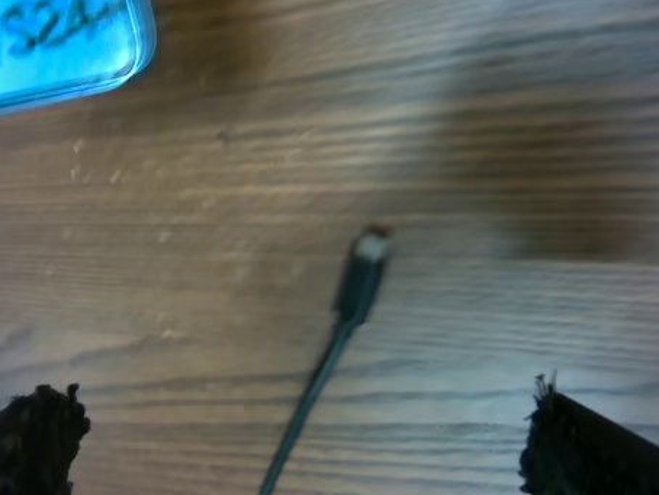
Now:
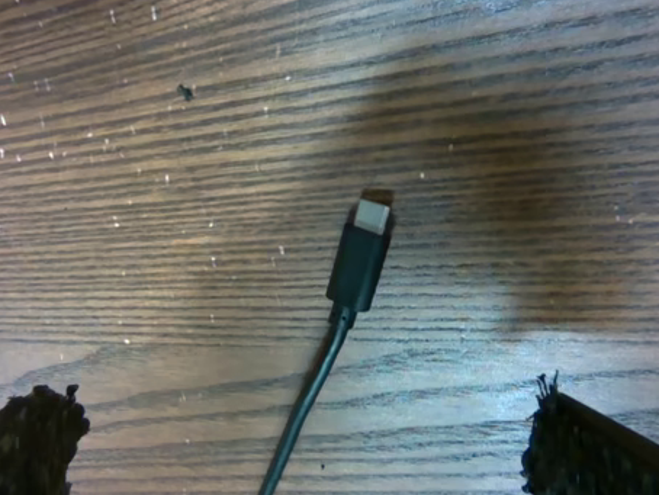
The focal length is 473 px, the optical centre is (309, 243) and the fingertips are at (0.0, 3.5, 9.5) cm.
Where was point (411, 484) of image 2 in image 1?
[397, 471]
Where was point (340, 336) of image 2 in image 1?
[339, 345]
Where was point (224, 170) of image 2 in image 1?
[254, 202]
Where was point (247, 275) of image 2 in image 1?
[269, 287]
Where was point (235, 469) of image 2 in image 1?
[250, 449]
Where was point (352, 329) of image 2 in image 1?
[351, 339]
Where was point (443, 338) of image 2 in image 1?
[431, 351]
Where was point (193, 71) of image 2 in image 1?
[237, 120]
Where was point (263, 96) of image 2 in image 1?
[290, 145]
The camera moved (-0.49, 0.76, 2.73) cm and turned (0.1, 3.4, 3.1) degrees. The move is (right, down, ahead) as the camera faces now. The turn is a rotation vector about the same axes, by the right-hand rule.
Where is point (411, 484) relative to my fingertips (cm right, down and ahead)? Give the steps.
Match in image 1: (397, 471)
Lens distortion: small
Without the rotation = (397, 471) rotated by (-0.1, -3.4, -3.1) degrees = (380, 465)
Disparity in x = 380 − 411 = -31 px
Pixels from centre = 380 − 309 = 71 px
Depth = (focal length × move right − pixels from centre × move ahead) ÷ disparity = (473 × (-0.49) − 71 × 2.73) ÷ (-31) = (-231.77 − 193.83) ÷ (-31) = -425.6 ÷ (-31) = 13.7 cm
Right of the camera = (x − centre x) × depth ÷ focal length = (411 − 309) × 13.7 ÷ 473 = 3.0 cm
Down from the camera = (y − centre y) × depth ÷ focal length = (484 − 243) × 13.7 ÷ 473 = 7.0 cm
Offset = (right, down, depth) − fingertips = (3.0, 7.0, 13.7) − (0.0, 3.5, 9.5) = (3.0, 3.5, 4.2) cm
Between the fingers? no
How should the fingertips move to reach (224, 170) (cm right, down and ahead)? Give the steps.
Match in image 1: (254, 202)
Lens distortion: small
Without the rotation = (254, 202) rotated by (-0.1, -3.4, -3.1) degrees = (223, 206)
Disparity in y = 206 − 170 = 36 px
Pixels from centre = 206 − 243 = -37 px
Depth = (focal length × move down − pixels from centre × move ahead) ÷ disparity = (473 × 0.76 − (-37) × 2.73) ÷ 36 = (359.48 − (-101.01)) ÷ 36 = 460.49 ÷ 36 = 12.8 cm
Right of the camera = (x − centre x) × depth ÷ focal length = (224 − 309) × 12.8 ÷ 473 = -2.3 cm
Down from the camera = (y − centre y) × depth ÷ focal length = (170 − 243) × 12.8 ÷ 473 = -2.0 cm
Offset = (right, down, depth) − fingertips = (-2.3, -2.0, 12.8) − (0.0, 3.5, 9.5) = (-2.3, -5.5, 3.3) cm
Between the fingers? no
